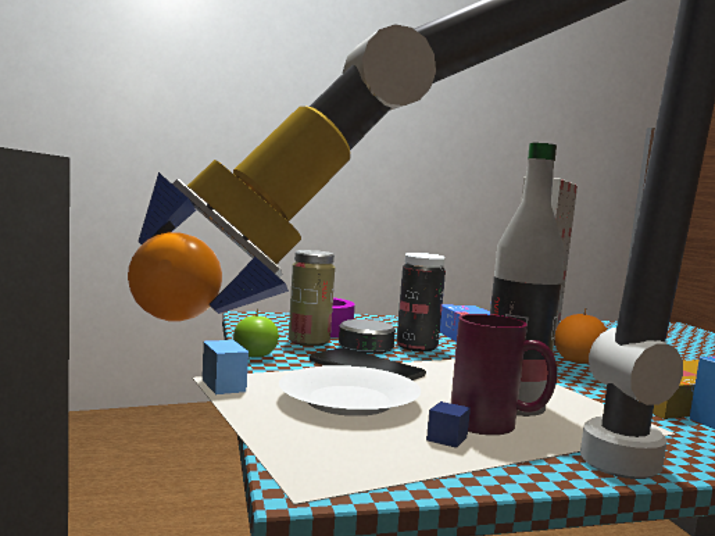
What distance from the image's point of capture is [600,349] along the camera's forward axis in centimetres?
58.0

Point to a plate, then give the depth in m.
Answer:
(350, 389), 0.746 m

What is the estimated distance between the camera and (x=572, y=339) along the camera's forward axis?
934 mm

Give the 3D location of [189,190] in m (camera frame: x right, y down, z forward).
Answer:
(-0.118, -0.054, 0.468)

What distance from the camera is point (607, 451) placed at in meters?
0.553

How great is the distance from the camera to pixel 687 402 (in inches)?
28.82

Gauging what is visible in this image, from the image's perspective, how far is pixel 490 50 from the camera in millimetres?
502

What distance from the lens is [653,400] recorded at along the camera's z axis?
54.5 centimetres

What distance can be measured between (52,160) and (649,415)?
2.836ft

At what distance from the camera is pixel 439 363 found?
0.907 metres

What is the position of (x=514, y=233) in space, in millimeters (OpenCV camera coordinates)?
(172, -37, 696)

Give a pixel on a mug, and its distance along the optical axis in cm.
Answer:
[494, 371], 62.8 cm

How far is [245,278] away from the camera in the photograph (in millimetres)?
450

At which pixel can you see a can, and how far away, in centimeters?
[367,336], 93.3 centimeters

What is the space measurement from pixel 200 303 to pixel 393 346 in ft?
1.834

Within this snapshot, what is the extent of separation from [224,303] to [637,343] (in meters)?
0.356
